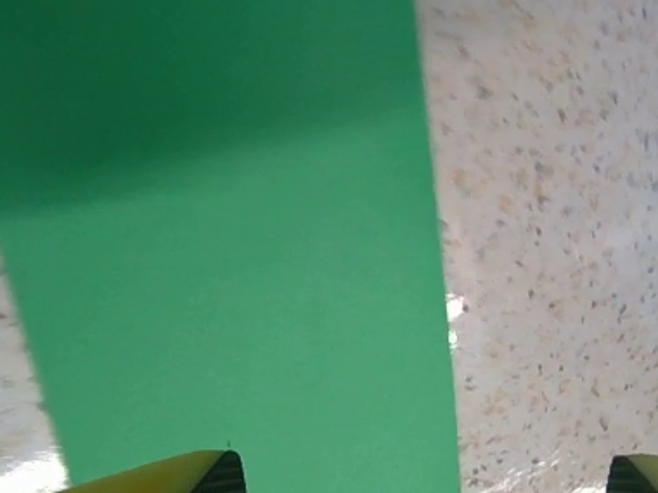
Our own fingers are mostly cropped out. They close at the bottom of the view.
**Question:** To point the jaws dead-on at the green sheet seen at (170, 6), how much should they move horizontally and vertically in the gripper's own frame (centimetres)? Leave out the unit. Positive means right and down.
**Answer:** (-5.4, -5.2)

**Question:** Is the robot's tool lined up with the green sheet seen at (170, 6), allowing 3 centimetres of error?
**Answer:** no

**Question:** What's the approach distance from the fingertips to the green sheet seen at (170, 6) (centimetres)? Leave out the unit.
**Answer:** 7.8

